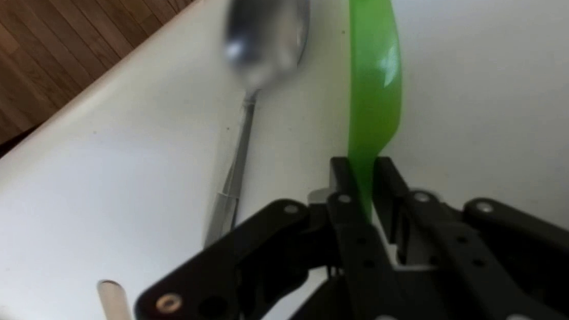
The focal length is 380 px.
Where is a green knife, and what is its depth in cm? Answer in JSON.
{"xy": [375, 65], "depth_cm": 15.0}
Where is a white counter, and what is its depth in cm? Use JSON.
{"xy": [502, 80], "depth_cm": 16.6}
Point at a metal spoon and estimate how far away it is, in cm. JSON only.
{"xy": [240, 157], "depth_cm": 19.2}
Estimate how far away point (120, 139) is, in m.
0.20
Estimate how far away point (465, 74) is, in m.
0.17
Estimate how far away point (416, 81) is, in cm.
17.0
